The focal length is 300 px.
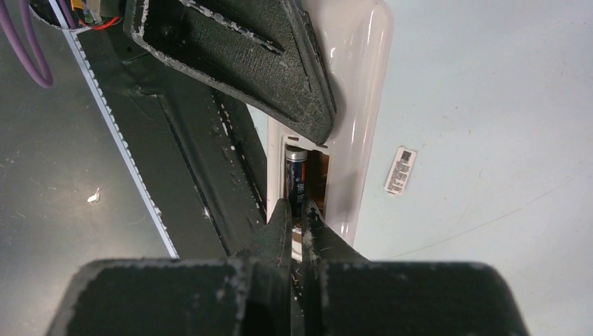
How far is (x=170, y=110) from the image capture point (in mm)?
352

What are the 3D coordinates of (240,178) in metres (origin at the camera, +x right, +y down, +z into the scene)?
(-0.072, 0.011, 0.368)

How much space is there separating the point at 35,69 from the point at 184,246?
0.236 m

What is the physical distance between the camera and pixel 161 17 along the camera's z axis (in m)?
0.110

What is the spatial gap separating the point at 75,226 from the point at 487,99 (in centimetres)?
52.8

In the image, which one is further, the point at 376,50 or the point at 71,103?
the point at 71,103

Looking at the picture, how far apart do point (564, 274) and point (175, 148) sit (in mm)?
532

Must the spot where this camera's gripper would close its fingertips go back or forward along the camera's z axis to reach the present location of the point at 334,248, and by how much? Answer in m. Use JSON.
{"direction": "back", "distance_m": 0.065}

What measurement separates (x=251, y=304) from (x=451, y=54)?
39.5 cm

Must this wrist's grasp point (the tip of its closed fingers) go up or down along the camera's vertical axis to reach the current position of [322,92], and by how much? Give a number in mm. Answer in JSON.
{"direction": "up", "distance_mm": 45}

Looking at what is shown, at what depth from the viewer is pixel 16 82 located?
1.121 feet

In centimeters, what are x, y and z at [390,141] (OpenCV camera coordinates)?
(11.1, -3.4, 36.5)

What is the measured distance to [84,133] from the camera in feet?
1.158

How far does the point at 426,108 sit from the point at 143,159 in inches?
13.56

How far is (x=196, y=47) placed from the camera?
4.64 inches

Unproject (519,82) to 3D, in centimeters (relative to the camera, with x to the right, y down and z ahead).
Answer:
(26.4, -10.3, 35.6)

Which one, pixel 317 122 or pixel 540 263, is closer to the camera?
pixel 317 122

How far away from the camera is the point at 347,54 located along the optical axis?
0.352ft

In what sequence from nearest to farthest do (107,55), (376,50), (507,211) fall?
(376,50) → (107,55) → (507,211)

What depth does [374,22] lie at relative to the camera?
10.2 cm

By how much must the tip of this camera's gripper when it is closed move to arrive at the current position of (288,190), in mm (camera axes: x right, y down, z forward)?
(-4, -8, -15)

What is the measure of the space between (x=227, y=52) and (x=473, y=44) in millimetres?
343

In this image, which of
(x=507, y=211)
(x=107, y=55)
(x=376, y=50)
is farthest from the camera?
(x=507, y=211)

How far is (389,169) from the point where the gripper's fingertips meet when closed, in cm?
24.8

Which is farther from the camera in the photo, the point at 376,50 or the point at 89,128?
the point at 89,128

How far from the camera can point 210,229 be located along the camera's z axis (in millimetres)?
376

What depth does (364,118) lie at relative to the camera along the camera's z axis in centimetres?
11.7
